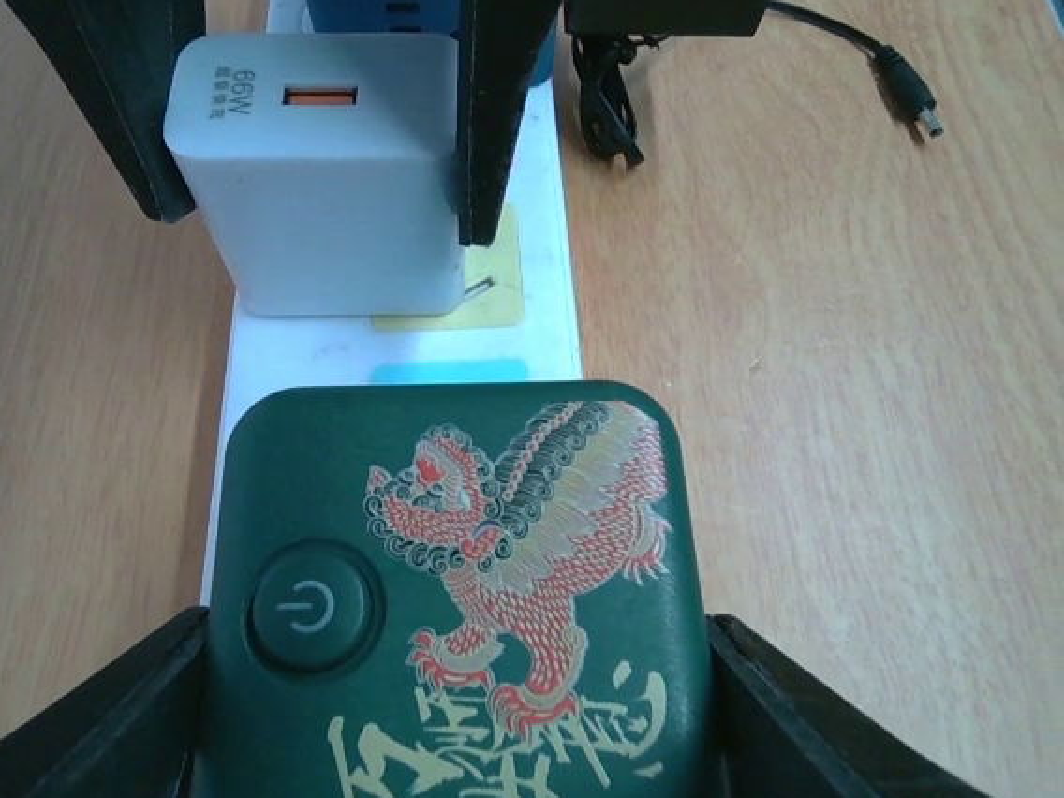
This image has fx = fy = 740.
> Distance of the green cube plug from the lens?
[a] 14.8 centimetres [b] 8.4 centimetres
b
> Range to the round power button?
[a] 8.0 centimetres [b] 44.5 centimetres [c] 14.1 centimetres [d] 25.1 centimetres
a
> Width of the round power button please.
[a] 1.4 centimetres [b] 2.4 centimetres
a
